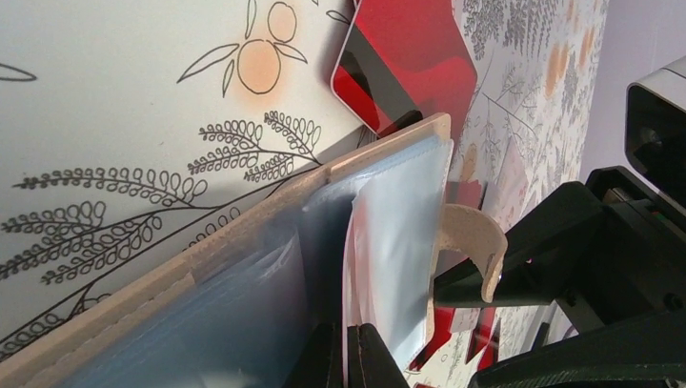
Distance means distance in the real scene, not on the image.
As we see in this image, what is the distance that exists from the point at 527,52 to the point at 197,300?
240 millimetres

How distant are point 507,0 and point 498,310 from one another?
223mm

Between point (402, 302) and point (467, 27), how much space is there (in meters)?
0.11

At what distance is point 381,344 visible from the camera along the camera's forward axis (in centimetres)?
7.8

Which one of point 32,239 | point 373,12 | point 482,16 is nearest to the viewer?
point 32,239

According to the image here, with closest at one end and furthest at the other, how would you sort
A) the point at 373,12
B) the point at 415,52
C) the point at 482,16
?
the point at 373,12 → the point at 415,52 → the point at 482,16

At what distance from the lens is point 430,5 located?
0.419 feet

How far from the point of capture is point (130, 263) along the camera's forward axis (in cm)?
6.7

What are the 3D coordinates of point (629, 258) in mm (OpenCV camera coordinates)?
(114, 26, 164)

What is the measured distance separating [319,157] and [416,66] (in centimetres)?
4.9

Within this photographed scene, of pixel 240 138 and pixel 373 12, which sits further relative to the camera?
pixel 373 12

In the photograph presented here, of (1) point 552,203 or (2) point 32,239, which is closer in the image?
(2) point 32,239

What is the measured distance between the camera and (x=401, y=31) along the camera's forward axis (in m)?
0.12

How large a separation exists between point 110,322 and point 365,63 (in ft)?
0.27

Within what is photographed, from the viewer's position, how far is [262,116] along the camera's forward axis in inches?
3.34

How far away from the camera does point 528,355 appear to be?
0.469 ft

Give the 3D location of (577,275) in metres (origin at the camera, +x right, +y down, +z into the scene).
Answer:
(0.110, 0.038, 0.193)

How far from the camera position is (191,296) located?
0.248ft

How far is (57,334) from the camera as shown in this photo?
6.0cm

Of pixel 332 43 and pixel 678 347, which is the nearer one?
pixel 332 43

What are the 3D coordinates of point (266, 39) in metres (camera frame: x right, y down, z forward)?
(-0.015, -0.031, 0.082)

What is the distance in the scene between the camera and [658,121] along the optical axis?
0.13m

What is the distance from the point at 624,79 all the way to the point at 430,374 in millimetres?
570
